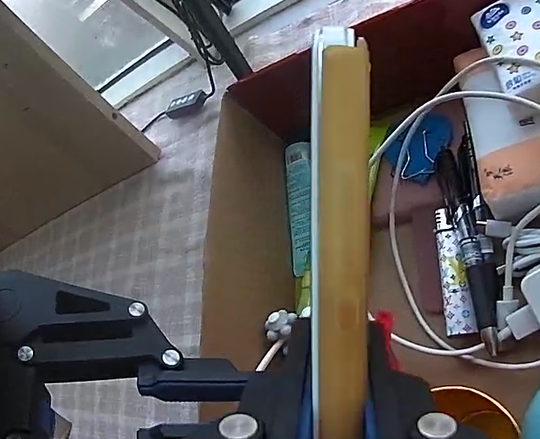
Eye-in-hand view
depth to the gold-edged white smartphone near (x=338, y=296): 3.4 inches
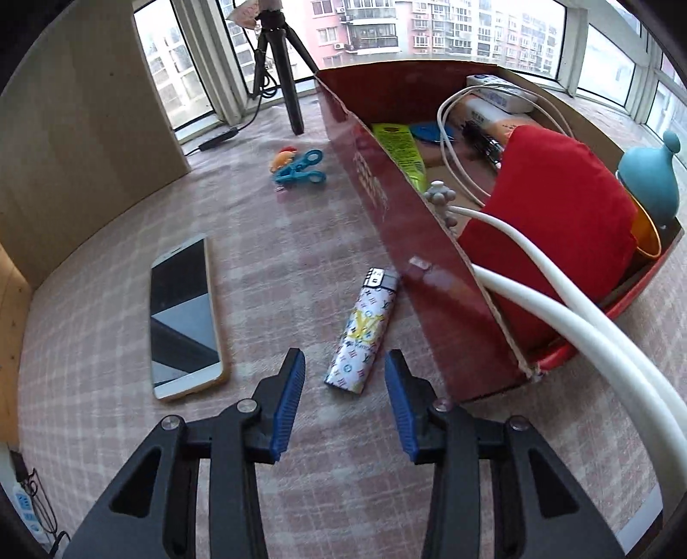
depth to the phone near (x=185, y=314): 7.0 inches
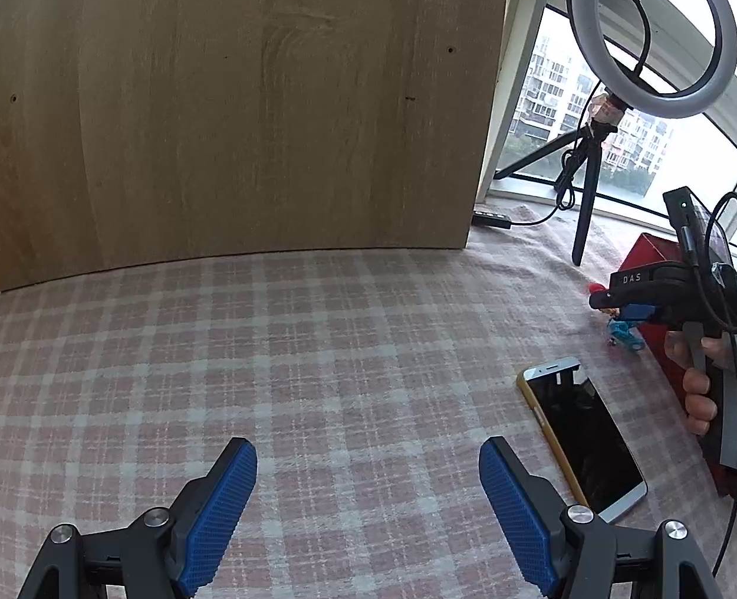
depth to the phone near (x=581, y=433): 9.0 inches
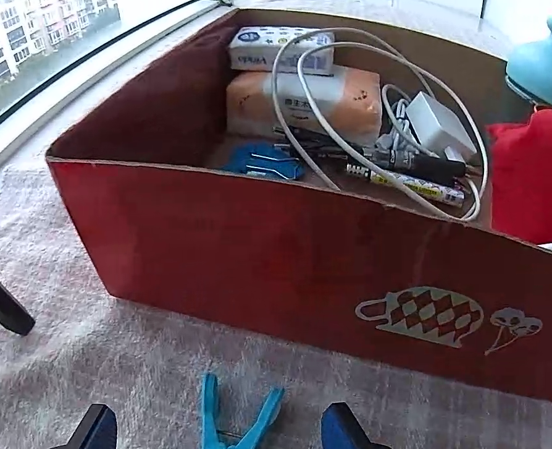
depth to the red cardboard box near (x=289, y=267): 5.1 inches
